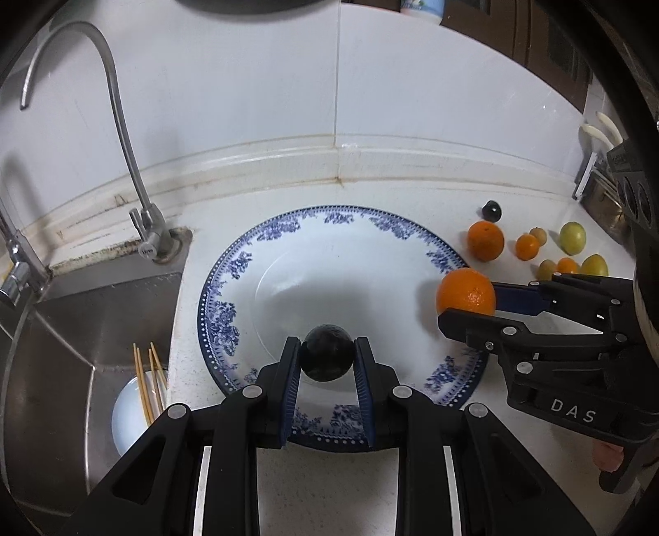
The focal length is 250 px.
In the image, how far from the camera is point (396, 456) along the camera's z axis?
0.113 metres

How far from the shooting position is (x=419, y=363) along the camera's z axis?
14.9 cm

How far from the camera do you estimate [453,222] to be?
0.269 m

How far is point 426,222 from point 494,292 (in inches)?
6.02

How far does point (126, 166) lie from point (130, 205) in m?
0.056

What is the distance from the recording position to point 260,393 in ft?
0.255

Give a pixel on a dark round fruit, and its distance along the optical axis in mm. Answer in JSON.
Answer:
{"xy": [326, 351], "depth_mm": 110}

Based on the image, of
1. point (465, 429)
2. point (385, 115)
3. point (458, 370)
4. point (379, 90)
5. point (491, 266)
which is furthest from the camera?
point (385, 115)

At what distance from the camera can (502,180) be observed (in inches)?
14.31

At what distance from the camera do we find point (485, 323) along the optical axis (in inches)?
4.29

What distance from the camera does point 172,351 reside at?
15.3 cm

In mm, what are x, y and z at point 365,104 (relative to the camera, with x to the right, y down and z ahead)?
(49, -219, 259)

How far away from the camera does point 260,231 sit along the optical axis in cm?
22.4

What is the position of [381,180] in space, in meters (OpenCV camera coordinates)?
(0.077, -0.140, 0.330)

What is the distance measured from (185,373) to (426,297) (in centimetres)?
18.3

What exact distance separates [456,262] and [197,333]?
0.219m

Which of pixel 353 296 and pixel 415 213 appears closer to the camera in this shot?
pixel 353 296

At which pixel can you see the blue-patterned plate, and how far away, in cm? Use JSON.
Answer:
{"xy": [443, 260], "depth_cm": 20.6}

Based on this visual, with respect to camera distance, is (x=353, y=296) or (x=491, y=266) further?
(x=491, y=266)
